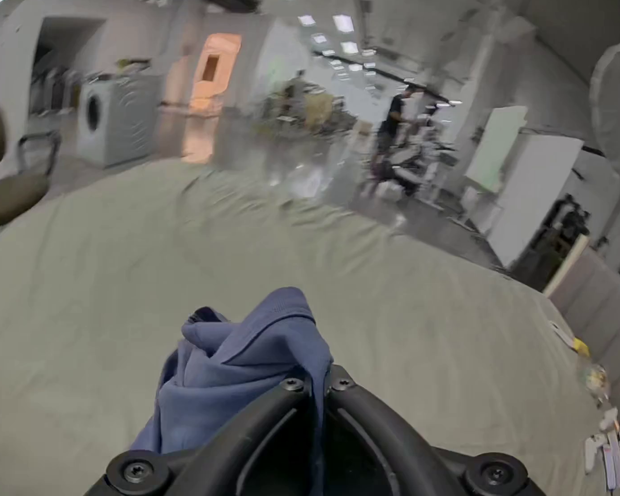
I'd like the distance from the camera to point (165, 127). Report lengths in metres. Roughly 3.702 m.
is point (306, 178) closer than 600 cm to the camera Yep.
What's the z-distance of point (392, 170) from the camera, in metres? Roughly 3.656 m.
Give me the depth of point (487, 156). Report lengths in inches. Roughly 130.8 in.
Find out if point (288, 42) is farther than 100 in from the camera Yep.
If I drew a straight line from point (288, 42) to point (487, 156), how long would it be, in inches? Roughly 229.8 in.
